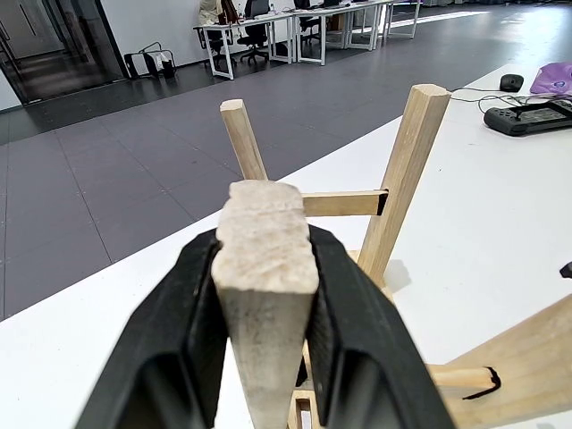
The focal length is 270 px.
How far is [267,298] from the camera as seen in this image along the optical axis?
6.1 centimetres

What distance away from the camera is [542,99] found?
0.774 metres

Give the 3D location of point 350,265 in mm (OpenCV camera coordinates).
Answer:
(17, 10, 66)

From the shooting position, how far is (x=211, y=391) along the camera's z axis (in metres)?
0.066

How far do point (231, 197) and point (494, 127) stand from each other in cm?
83.5

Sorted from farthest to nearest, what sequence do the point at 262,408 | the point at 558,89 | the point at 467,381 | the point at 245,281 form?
the point at 558,89
the point at 467,381
the point at 262,408
the point at 245,281

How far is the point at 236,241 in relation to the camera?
6.8cm

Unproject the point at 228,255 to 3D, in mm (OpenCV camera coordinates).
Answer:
(-13, 7, 66)

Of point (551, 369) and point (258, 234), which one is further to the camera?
point (551, 369)

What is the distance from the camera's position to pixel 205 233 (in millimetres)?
80

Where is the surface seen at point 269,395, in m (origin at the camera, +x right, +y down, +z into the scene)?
(-0.005, 0.064, 0.101)

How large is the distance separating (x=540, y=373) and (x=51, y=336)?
0.470m

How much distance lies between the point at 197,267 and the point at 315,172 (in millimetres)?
551

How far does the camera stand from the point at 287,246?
6.7 cm

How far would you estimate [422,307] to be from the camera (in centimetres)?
32.5

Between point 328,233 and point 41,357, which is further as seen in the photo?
point 41,357

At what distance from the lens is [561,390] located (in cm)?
12.3

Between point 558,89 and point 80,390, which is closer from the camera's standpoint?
point 80,390

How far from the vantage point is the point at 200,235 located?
7.9 cm

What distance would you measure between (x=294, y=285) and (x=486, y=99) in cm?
108.4

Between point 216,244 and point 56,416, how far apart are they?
34.5cm

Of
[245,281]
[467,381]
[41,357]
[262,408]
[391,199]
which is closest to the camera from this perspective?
[245,281]

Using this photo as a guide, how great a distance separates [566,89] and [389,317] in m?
1.089
